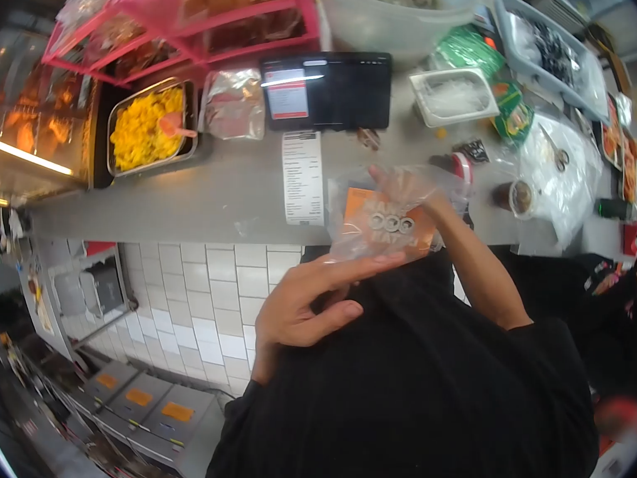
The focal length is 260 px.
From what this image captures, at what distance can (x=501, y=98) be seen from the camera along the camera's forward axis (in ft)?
1.215

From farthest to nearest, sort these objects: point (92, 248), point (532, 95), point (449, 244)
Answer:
point (92, 248) > point (532, 95) > point (449, 244)

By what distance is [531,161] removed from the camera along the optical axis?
0.442 metres

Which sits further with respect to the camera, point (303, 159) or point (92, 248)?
point (92, 248)

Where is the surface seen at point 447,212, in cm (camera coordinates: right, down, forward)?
(18.6, -3.7, 33.6)

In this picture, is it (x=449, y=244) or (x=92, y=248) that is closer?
(x=449, y=244)

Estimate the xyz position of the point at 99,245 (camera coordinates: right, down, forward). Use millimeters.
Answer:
(-1464, 58, 1246)

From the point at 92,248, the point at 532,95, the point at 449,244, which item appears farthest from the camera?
the point at 92,248

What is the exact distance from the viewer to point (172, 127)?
45.4cm

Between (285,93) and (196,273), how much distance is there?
123.6 cm

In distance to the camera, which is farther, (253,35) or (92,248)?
(92,248)

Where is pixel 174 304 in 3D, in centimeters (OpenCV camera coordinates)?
(-97.5, 44.8, 150.6)

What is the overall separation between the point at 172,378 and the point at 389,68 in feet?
8.173

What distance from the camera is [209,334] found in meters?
1.564

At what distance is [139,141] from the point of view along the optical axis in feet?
1.637

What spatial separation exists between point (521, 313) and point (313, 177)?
0.451m

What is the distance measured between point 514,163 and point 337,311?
0.560 meters

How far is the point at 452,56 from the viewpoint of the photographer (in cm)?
42.2

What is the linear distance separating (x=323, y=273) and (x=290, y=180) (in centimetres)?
34.6

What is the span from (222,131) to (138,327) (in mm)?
1897

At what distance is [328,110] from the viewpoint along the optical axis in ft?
1.531

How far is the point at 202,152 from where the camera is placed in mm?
562

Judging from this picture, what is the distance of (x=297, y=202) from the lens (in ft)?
1.735
